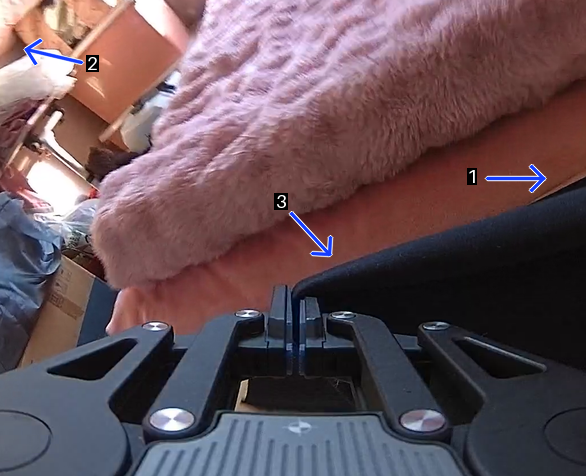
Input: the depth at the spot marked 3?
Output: Close to 0.387 metres.
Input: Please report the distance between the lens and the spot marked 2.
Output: Approximately 1.376 metres.
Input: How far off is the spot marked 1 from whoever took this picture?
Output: Depth: 0.298 metres.
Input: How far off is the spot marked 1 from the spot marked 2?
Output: I'd say 1.838 metres.
